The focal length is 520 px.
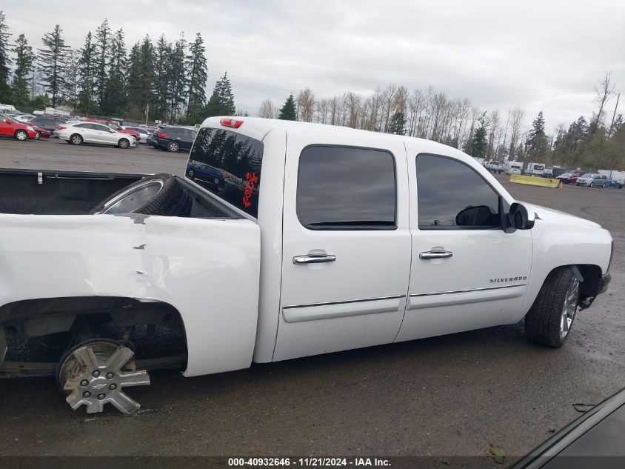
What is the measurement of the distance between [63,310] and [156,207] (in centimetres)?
91

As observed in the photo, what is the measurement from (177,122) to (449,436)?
262 feet

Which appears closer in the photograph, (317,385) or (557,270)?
(317,385)

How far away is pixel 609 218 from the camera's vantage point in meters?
19.4

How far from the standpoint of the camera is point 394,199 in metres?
3.80

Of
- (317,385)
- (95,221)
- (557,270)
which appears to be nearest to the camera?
(95,221)

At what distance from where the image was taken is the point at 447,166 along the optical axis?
4128 millimetres

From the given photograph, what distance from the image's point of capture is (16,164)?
681 inches

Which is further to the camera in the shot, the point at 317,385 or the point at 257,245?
the point at 317,385

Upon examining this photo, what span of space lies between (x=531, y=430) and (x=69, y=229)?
3.14 m

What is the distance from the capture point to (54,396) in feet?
11.0

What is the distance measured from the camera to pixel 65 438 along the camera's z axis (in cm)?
290

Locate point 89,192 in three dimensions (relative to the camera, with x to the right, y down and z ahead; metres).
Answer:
(-1.93, -0.36, 4.47)

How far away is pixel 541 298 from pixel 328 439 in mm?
2684

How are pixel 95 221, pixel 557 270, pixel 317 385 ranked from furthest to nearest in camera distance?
pixel 557 270, pixel 317 385, pixel 95 221

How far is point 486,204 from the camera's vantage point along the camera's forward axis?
169 inches

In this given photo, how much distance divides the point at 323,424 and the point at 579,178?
6188 centimetres

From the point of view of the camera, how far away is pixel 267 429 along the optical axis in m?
3.18

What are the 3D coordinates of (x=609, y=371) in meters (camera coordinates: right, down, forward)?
(2.61, 1.20, 4.53)

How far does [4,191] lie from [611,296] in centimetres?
727

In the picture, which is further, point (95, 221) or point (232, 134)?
point (232, 134)

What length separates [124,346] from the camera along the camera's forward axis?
306 centimetres

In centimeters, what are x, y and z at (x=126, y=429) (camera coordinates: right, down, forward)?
(-110, 115, 305)
